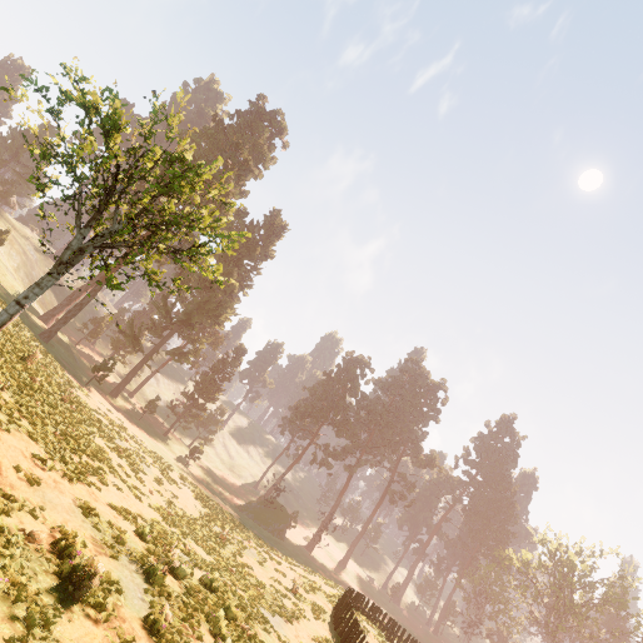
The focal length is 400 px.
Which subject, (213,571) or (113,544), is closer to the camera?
(113,544)

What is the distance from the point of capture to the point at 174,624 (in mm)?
8234

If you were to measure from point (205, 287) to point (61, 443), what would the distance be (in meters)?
36.8

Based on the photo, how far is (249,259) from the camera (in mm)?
54022

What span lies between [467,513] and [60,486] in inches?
3152

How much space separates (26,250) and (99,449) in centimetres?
6225

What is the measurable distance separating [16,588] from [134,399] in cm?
5681

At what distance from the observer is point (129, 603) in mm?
7767

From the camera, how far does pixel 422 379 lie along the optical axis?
238 feet

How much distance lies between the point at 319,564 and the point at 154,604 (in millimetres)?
49669

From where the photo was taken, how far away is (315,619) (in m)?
18.5

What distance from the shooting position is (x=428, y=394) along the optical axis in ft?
246

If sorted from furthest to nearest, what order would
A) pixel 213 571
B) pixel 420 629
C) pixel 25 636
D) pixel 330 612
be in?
pixel 420 629 → pixel 330 612 → pixel 213 571 → pixel 25 636

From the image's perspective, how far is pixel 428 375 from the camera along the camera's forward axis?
72.4 meters

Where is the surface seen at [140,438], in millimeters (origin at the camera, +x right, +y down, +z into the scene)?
(-17032, 11067, 36723)

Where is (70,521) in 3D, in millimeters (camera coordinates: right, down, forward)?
(-5944, 4738, 9105)

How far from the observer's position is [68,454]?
13559 millimetres

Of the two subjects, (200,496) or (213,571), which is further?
(200,496)

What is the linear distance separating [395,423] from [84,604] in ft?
213

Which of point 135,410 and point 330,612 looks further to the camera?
point 135,410

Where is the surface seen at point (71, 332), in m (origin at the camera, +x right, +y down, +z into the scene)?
(-41.18, 1.86, 64.70)

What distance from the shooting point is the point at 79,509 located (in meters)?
9.95

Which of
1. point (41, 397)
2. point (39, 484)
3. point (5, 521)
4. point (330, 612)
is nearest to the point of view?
point (5, 521)
